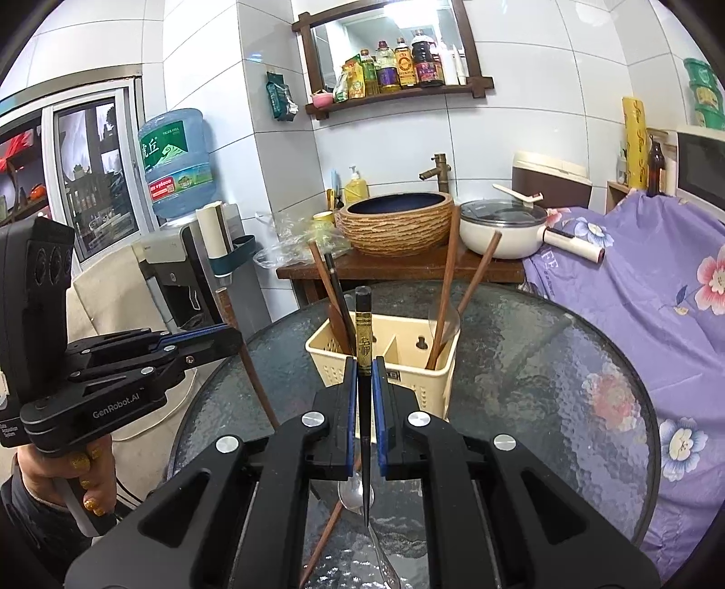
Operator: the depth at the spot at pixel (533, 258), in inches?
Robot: Approx. 26.3 in
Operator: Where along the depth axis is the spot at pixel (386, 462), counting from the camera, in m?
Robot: Approx. 0.067 m
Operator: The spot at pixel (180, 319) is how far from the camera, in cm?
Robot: Approx. 99.5 cm
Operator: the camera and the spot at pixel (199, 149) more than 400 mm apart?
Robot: Yep
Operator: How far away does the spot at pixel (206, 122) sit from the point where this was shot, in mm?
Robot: Approx. 798 mm
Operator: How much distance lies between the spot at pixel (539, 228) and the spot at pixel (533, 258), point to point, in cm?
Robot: Approx. 9.1 cm
